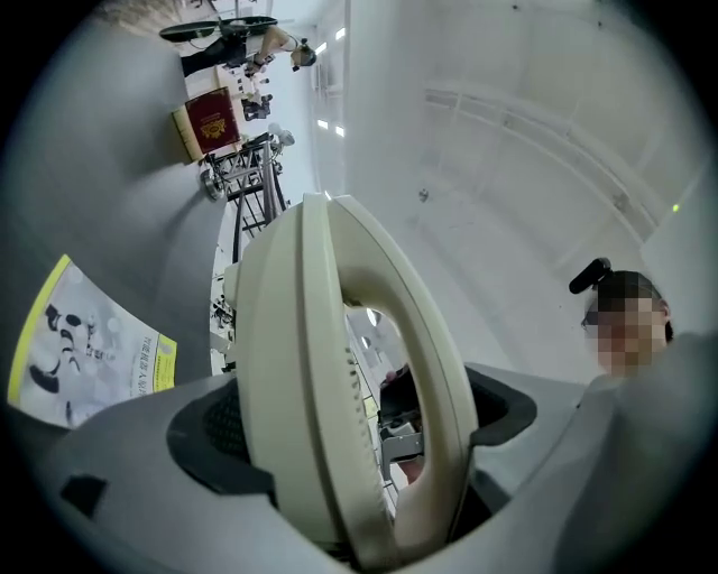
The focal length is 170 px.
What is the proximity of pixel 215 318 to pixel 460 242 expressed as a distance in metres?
6.581

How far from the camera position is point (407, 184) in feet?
10.048

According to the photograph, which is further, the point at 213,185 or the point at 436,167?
the point at 436,167

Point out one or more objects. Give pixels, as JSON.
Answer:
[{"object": "yellow-and-white booklet", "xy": [91, 352]}]

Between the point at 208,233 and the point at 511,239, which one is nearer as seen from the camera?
the point at 208,233

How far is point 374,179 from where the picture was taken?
112.00 inches

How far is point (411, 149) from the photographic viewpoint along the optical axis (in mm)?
2465

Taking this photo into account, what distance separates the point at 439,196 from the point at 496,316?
7.732ft

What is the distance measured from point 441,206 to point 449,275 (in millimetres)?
1368

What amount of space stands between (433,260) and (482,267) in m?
1.157

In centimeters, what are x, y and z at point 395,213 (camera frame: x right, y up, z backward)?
(81.2, 162.9, -362.9)

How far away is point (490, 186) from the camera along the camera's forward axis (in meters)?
1.783

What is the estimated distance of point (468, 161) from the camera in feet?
6.170

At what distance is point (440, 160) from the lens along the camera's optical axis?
229.9 cm

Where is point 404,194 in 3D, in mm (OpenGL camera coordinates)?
(938, 1906, -3244)

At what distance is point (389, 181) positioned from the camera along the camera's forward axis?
2.929 metres

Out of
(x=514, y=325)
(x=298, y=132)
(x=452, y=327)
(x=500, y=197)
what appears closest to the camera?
(x=500, y=197)

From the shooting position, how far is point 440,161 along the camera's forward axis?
2306 mm
